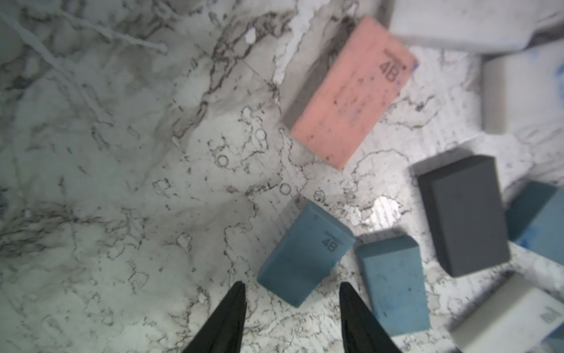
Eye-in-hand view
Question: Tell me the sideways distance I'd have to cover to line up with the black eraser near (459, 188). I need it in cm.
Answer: right 6.4

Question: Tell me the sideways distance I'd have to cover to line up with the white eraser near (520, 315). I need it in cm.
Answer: right 10.3

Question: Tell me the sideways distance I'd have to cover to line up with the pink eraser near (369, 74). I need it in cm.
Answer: right 2.7

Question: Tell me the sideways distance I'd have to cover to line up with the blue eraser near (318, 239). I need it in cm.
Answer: right 1.3

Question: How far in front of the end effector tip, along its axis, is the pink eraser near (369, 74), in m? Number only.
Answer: 0.012

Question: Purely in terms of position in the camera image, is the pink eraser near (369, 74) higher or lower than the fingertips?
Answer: higher

